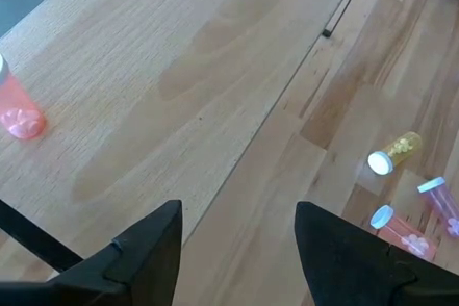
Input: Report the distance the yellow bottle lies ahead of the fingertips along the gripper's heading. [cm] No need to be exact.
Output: 25 cm
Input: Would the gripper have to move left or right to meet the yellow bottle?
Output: Right
